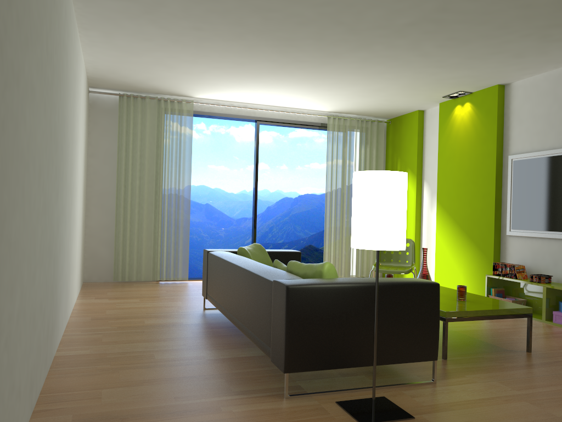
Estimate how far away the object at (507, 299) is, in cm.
548.1
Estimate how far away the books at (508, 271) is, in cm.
546.5
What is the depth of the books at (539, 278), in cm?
508.0
